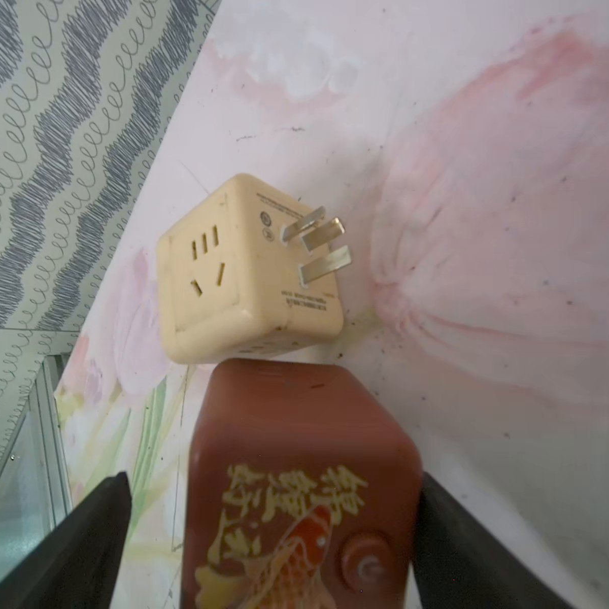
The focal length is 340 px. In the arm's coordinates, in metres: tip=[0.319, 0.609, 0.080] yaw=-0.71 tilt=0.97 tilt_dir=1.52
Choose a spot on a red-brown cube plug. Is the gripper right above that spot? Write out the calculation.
Red-brown cube plug: at (305, 475)
Going straight down, the gripper lands at: (262, 492)
Error right in the image ≈ 0.023 m
Error up in the image ≈ 0.010 m
Image right, in the arm's axes = (cos(yaw), sin(yaw)) = (cos(-0.71), sin(-0.71)) = (0.758, -0.652)
Image up, in the arm's axes = (-sin(yaw), cos(yaw)) = (0.652, 0.758)
Move = error right · image right + error up · image up = 0.023 · (0.758, -0.652) + 0.010 · (0.652, 0.758) = (0.024, -0.007) m
Target = tip + move = (0.319, 0.609) + (0.024, -0.007) = (0.343, 0.602) m
Distance to move = √(0.024² + (-0.007)²) = 0.025 m
Lined up (within 0.02 m)? 0.025 ≥ 0.02, so no
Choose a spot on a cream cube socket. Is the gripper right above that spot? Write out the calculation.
Cream cube socket: at (247, 273)
Going straight down, the gripper lands at: (262, 492)
Error right in the image ≈ -0.005 m
Error up in the image ≈ 0.060 m
Image right, in the arm's axes = (cos(yaw), sin(yaw)) = (cos(-0.71), sin(-0.71)) = (0.758, -0.652)
Image up, in the arm's axes = (-sin(yaw), cos(yaw)) = (0.652, 0.758)
Move = error right · image right + error up · image up = -0.005 · (0.758, -0.652) + 0.060 · (0.652, 0.758) = (0.035, 0.049) m
Target = tip + move = (0.319, 0.609) + (0.035, 0.049) = (0.354, 0.658) m
Distance to move = √(0.035² + 0.049²) = 0.060 m
Lined up (within 0.02 m)? 0.060 ≥ 0.02, so no
